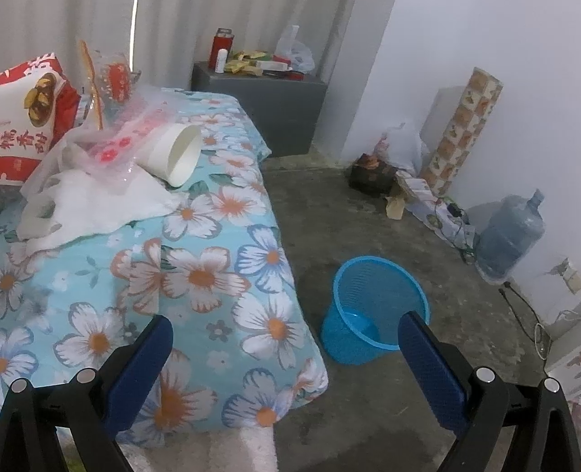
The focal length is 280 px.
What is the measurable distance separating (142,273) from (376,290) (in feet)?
2.143

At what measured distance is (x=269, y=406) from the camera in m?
0.176

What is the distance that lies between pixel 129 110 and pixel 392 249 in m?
1.024

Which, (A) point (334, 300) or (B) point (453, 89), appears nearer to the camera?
(A) point (334, 300)

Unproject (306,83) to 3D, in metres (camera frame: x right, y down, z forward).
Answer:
(0.076, -0.676, 1.109)

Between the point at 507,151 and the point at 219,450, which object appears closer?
the point at 219,450

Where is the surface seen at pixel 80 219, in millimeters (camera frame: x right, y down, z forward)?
(-192, -16, 203)

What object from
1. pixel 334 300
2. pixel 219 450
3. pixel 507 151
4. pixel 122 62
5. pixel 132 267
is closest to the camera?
pixel 219 450

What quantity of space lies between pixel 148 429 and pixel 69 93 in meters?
0.388

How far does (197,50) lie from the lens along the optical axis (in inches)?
40.78

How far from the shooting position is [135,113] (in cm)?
25.8

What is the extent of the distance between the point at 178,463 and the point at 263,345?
0.118 m

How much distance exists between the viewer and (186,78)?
1064mm

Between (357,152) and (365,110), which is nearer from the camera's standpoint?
(365,110)

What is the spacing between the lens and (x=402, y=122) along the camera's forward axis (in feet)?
4.578

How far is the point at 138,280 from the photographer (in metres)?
0.200

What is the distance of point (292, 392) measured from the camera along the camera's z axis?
0.637 ft

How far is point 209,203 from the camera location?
28.9cm

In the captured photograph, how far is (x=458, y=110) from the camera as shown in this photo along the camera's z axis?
1.089 metres

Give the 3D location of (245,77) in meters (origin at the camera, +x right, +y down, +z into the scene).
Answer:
(-0.176, -0.631, 0.976)

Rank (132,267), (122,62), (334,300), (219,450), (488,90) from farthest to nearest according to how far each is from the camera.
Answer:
(488,90) → (334,300) → (122,62) → (132,267) → (219,450)

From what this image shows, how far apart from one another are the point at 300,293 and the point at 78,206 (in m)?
0.698

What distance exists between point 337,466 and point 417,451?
0.246m
